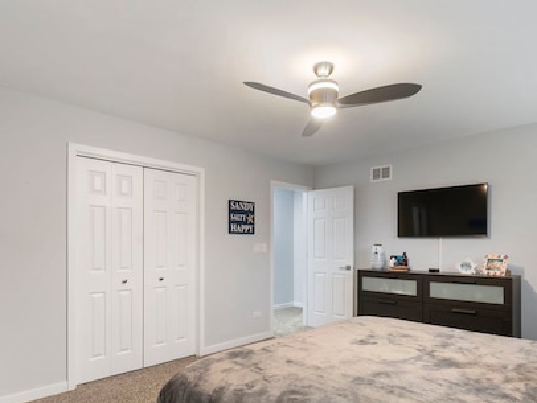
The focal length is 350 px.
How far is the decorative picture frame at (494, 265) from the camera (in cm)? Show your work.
Edges: (482, 265), (508, 265)
Actual size ≈ 27.1 cm
Apparent size = 508 − 482 = 26 px
Distance = focal length × actual size ÷ apparent size = 350 × 27.1 ÷ 26 = 364.8 cm
